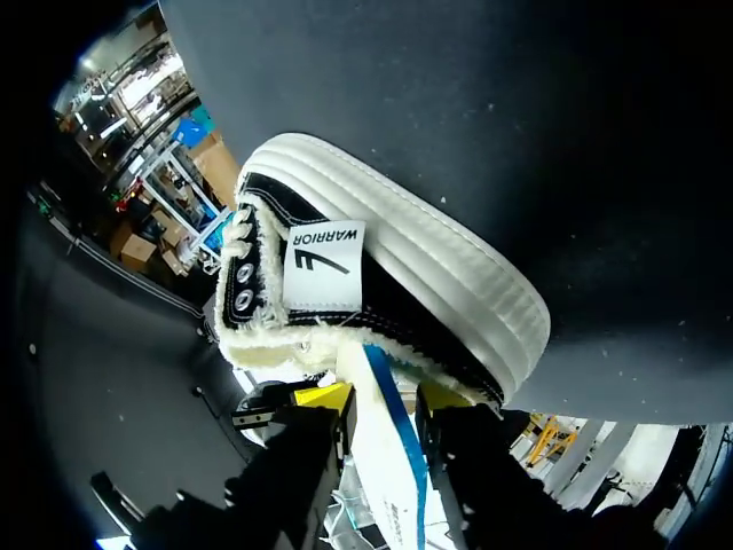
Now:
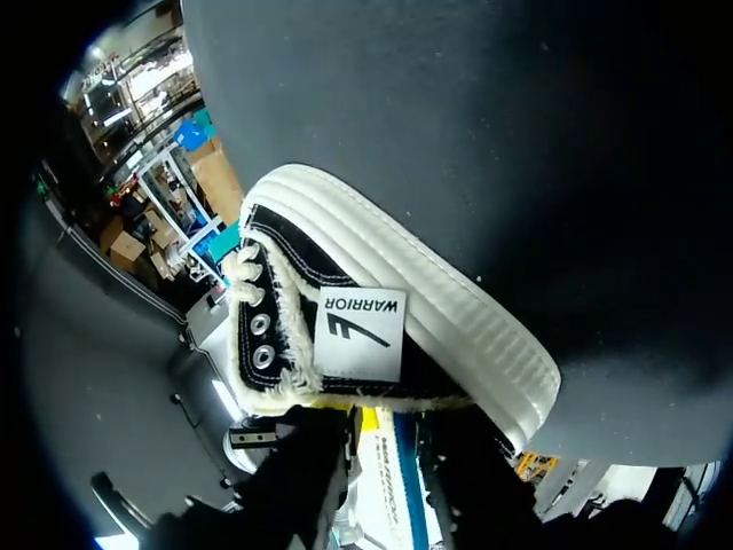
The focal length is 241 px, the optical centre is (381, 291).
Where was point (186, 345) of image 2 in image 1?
[204, 338]
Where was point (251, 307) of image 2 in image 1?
[239, 260]
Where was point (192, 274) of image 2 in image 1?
[206, 267]
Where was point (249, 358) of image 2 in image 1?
[232, 302]
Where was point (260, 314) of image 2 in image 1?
[246, 264]
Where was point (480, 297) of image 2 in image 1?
[447, 221]
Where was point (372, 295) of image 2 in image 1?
[335, 226]
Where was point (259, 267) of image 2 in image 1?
[249, 226]
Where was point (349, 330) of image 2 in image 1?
[313, 262]
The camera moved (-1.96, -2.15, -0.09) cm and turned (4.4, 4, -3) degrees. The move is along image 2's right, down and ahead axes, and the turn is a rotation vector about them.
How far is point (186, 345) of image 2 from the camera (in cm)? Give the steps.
Same point in image 1: (204, 338)
Lens distortion: too large to triangulate
Estimated depth ≈ 241.1 cm
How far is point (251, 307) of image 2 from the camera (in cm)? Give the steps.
Same point in image 1: (239, 260)
Lens distortion: too large to triangulate
Estimated depth ≈ 11.4 cm
